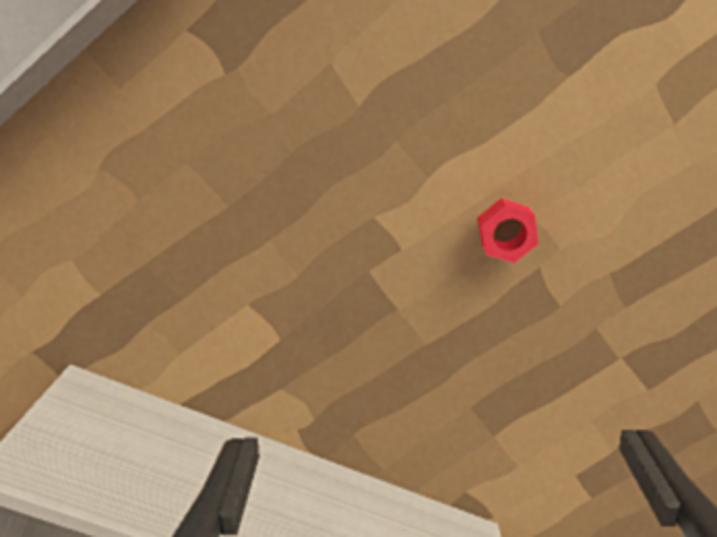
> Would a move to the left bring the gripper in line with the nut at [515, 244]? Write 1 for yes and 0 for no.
0
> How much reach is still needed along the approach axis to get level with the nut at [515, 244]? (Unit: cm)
12.5
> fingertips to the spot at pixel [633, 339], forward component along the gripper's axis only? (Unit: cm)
13.1
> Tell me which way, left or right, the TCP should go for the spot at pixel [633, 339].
right
